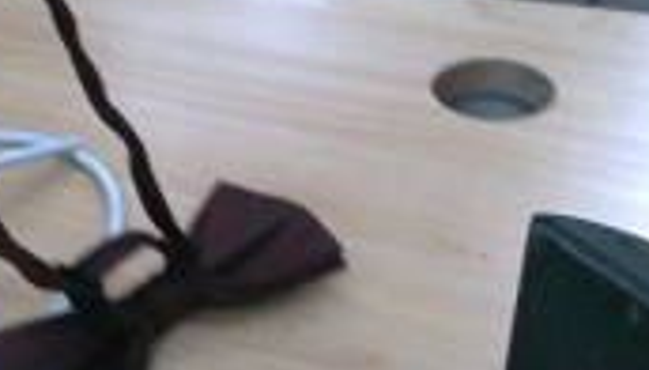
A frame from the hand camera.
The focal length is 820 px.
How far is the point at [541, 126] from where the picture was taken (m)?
0.353
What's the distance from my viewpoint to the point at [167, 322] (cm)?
25.9
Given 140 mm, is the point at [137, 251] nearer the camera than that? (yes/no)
no
